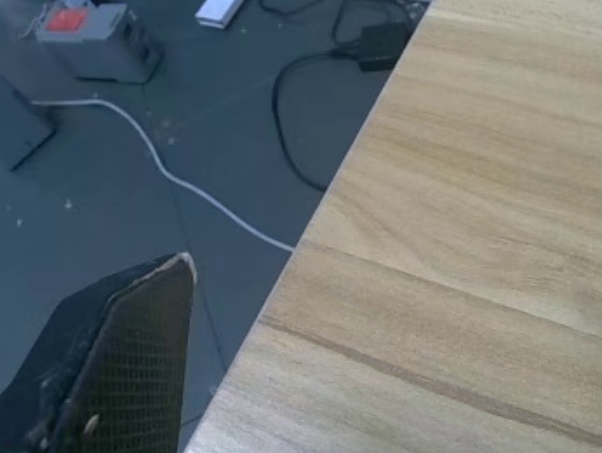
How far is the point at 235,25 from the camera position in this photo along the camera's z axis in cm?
119.0

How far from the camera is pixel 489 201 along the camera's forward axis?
185mm

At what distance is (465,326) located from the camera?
0.167 m

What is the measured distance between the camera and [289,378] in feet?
0.578

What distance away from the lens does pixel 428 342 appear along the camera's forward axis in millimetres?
168

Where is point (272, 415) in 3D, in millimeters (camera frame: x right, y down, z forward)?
(-7, 46, 173)

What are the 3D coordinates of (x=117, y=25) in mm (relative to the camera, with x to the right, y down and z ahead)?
(-284, -315, 1098)

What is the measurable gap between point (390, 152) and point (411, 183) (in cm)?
1.4

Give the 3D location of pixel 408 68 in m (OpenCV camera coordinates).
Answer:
(0.035, -0.052, 0.224)

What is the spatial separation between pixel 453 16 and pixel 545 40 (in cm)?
3.4

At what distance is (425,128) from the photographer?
0.208 m

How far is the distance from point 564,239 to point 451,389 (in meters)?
0.048

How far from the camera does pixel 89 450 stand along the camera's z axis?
71mm

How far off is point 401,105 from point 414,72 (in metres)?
0.014

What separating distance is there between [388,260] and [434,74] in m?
0.070

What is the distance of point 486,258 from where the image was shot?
0.576 feet

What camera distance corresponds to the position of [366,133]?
0.215 m
